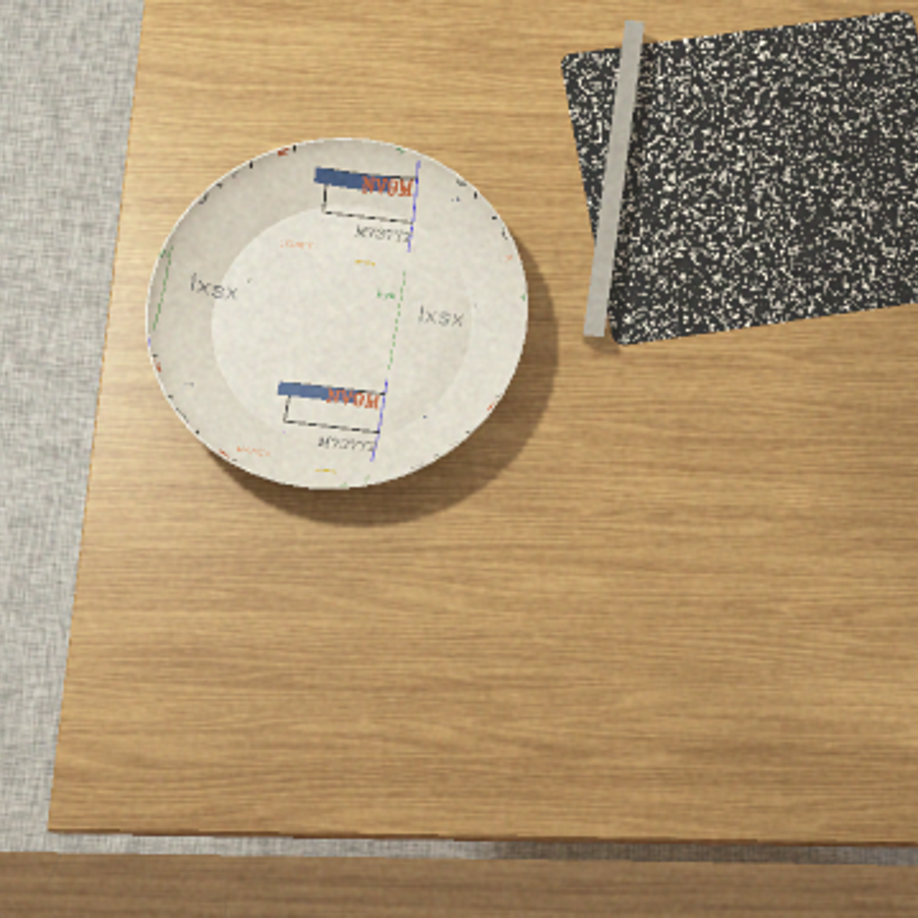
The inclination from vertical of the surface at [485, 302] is 62 degrees.
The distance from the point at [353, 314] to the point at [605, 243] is 18.6 cm.
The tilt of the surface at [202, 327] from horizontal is 24 degrees.
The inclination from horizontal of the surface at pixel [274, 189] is 30 degrees.
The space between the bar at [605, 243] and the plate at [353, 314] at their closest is 4.2 cm.
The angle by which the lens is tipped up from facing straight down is 18 degrees.
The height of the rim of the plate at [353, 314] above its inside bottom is 2.6 cm.
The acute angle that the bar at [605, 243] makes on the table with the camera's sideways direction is 81 degrees.
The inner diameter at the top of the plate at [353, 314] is 25.8 cm.
